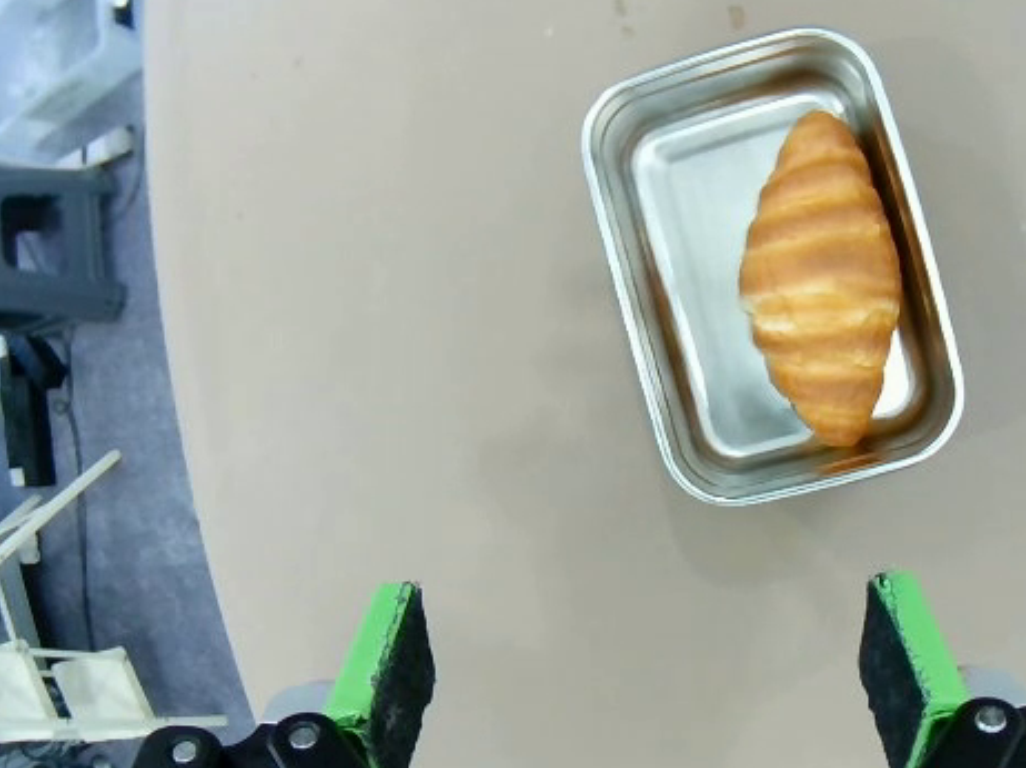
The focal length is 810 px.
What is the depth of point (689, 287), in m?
0.38
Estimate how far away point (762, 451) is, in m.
0.38
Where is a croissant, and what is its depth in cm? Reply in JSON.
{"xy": [820, 278], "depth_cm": 32.2}
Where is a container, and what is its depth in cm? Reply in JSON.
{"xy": [680, 143], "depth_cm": 37.2}
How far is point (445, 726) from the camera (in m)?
0.43
